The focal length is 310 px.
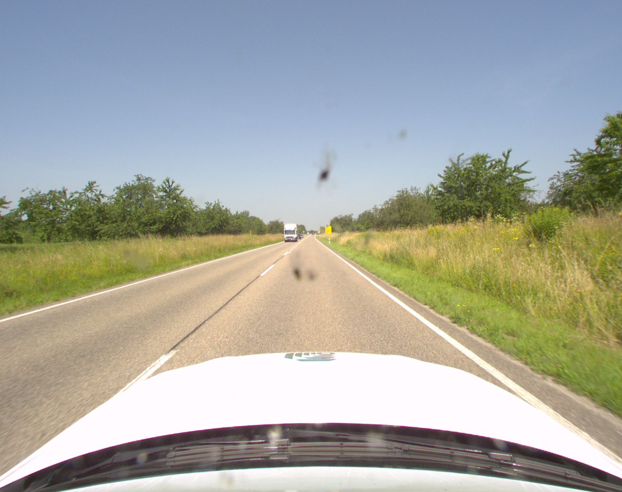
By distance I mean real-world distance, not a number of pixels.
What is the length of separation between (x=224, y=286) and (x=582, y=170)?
15.8 metres

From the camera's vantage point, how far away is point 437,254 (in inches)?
411

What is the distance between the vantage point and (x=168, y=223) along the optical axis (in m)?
37.7

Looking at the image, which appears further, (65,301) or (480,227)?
(480,227)

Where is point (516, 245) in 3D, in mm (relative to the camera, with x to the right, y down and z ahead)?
(5857, -17, 8957)

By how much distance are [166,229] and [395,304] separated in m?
38.8

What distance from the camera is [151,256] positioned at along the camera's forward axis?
16784mm

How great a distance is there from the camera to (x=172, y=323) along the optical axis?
5471mm

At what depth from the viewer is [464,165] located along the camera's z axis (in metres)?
28.3

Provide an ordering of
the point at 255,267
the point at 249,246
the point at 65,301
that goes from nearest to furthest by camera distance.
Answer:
the point at 65,301 → the point at 255,267 → the point at 249,246

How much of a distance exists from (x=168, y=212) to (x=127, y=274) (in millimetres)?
27919

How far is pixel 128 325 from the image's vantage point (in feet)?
17.5

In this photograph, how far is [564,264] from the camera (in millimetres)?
7212

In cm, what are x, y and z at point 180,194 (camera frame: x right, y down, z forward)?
(-1708, -664, 3983)

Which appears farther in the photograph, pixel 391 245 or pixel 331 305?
pixel 391 245

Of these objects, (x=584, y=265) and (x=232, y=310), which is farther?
(x=584, y=265)

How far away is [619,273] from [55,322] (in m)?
10.5

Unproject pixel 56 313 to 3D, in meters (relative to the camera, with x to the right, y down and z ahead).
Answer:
(-5.24, 1.35, 6.31)

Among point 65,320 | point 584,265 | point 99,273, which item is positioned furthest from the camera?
point 99,273

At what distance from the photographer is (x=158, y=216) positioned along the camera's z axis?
37.0 metres

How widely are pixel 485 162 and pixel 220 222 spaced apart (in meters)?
47.0

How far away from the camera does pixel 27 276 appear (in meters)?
9.85

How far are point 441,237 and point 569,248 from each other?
24.1ft
